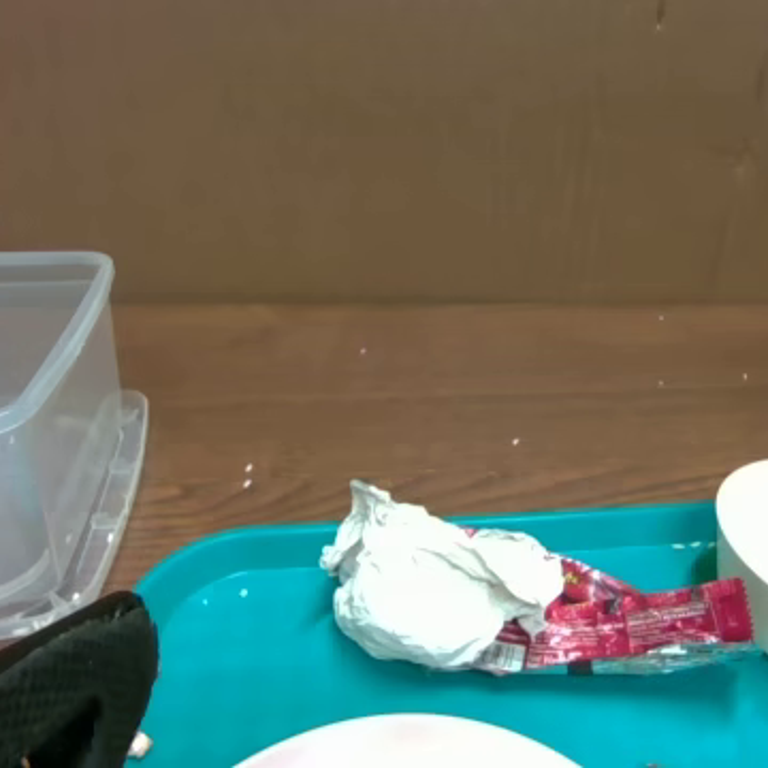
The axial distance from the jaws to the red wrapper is 13.8 centimeters.
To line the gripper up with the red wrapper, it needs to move 5.4 centimeters to the right.
